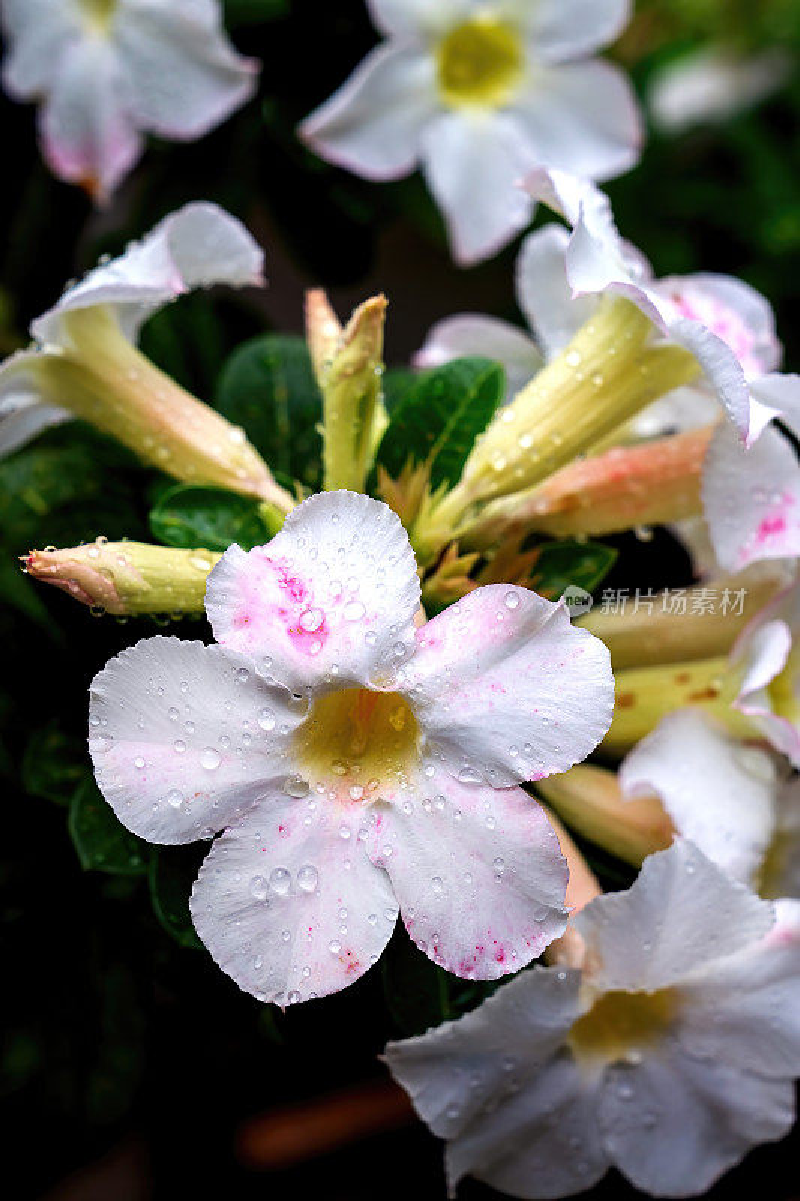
Q1. Looking at this photo, would you say the green leaf at pixel (276,404) is nearer to the camera than the unopened flower bud at pixel (126,575)? (yes/no)
A1. No

Q2. depth of the flower petal at pixel (162,270)
A2. 22.9 cm

Q3. So how far away from us is the spot at pixel (335,943) in this picture?
A3. 19.5 cm

